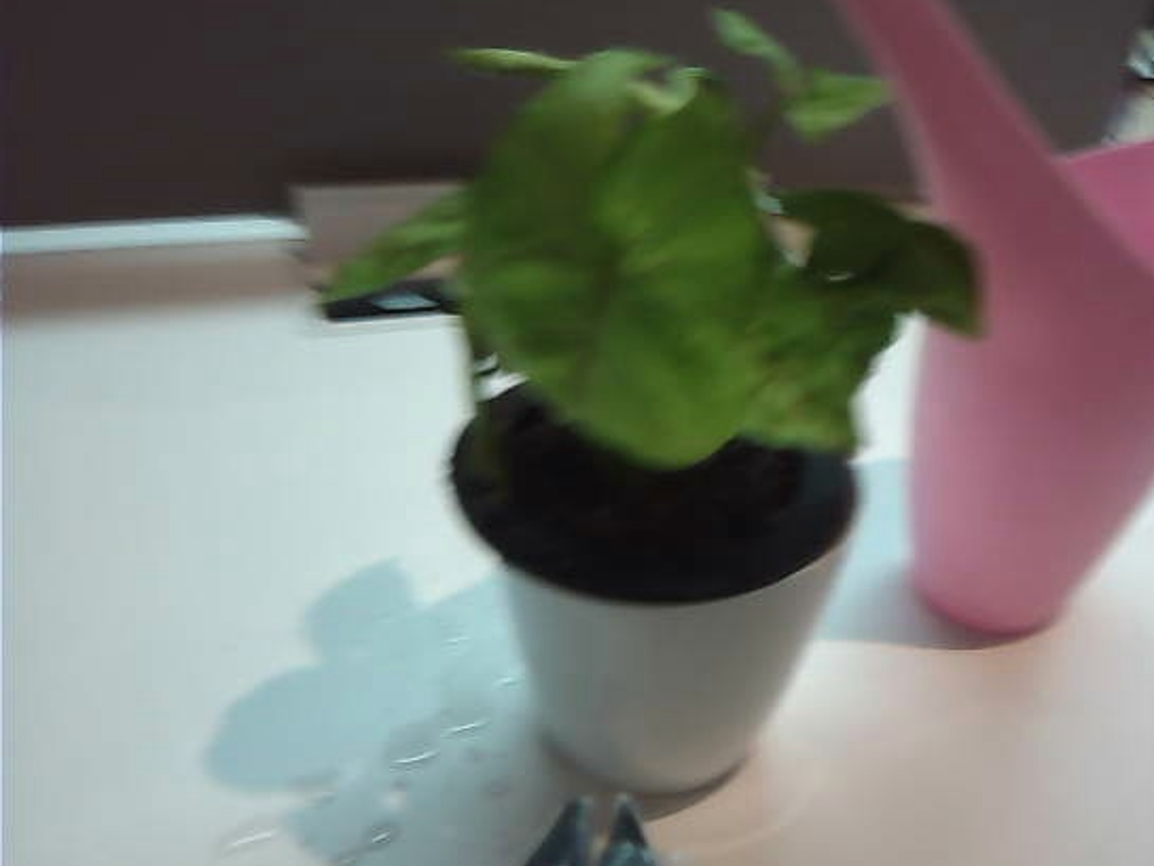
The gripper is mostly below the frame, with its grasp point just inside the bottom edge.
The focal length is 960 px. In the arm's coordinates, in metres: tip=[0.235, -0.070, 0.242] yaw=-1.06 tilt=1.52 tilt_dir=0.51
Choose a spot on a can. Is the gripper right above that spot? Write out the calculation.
Can: at (1061, 371)
Spot straight below the gripper: below the picture
Gap right in the picture: about 0.143 m
Gap up in the picture: about 0.252 m
Picture right, in the arm's axes = (cos(yaw), sin(yaw)) = (cos(-1.06), sin(-1.06)) = (0.489, -0.872)
Picture up, in the arm's axes = (-sin(yaw), cos(yaw)) = (0.872, 0.489)
Move = gap right * picture right + gap up * picture up = 0.143 * (0.489, -0.872) + 0.252 * (0.872, 0.489) = (0.290, -0.001) m
New position = tip + move = (0.235, -0.070) + (0.290, -0.001) = (0.525, -0.071) m
Distance to move = sqrt(0.290^2 + (-0.001)^2) = 0.290 m
Lined up (within 0.02 m)? 0.290 >= 0.02, so no
